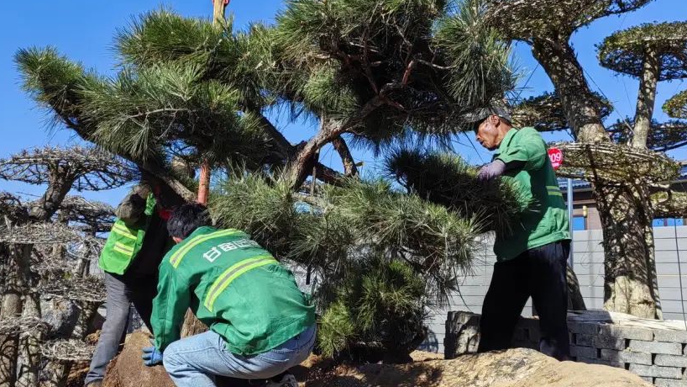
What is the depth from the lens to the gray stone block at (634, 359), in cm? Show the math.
Edges: (618, 359), (656, 359)
Real size across the view ≈ 23.4 cm
Apparent size = 656 - 618 = 38 px
Focal length ≈ 630 px
Distance from the camera = focal length × real size / apparent size = 630 × 23.4 / 38 = 387.9 cm
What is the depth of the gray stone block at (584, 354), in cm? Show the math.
Edges: (570, 353), (601, 356)
Real size across the view ≈ 20.1 cm
Apparent size = √((601 - 570)² + (356 - 353)²) = 31 px
Distance from the camera = focal length × real size / apparent size = 630 × 20.1 / 31 = 408.5 cm
